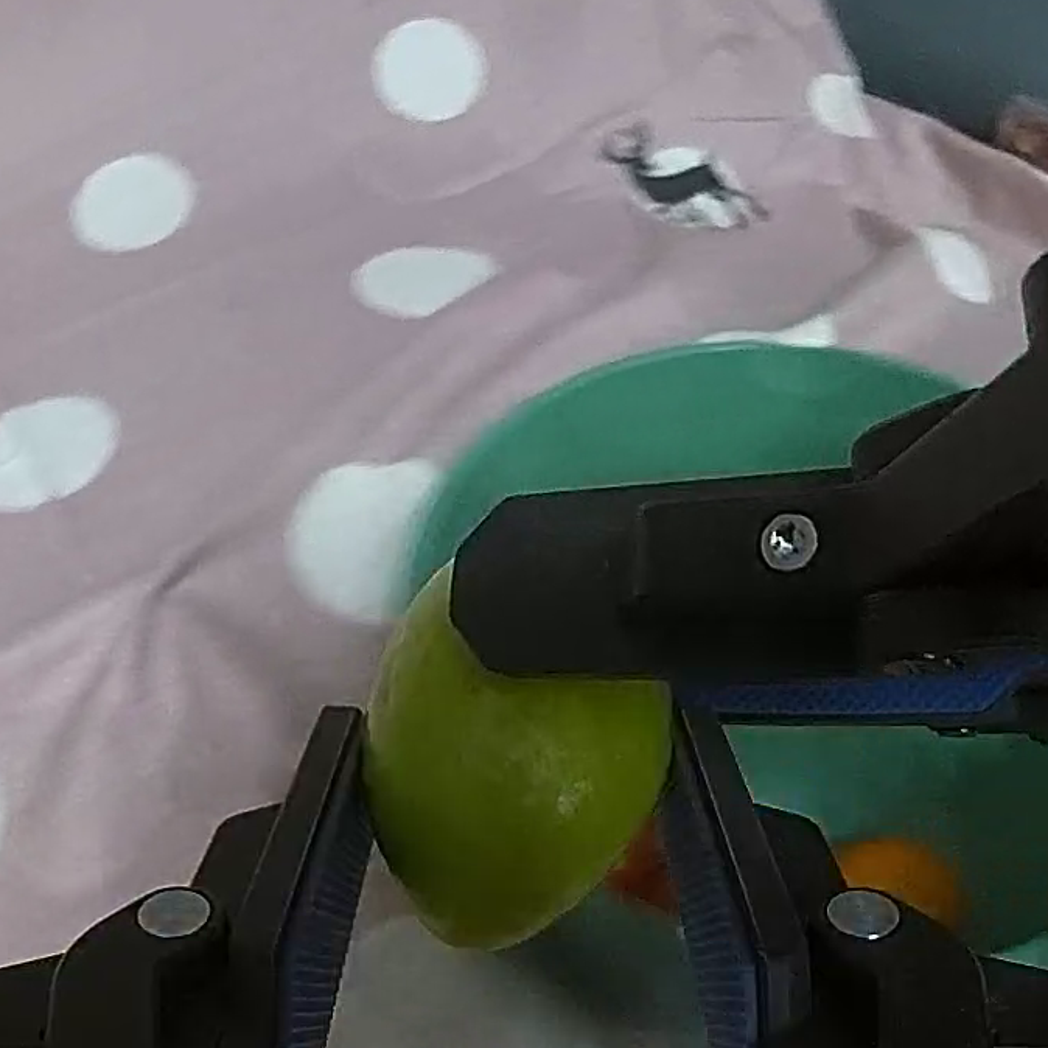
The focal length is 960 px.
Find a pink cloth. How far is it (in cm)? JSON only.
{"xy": [66, 389], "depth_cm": 39.1}
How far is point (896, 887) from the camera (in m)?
0.189
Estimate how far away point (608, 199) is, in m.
0.551
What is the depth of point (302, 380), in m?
0.400
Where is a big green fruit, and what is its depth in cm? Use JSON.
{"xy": [517, 793], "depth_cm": 10.1}
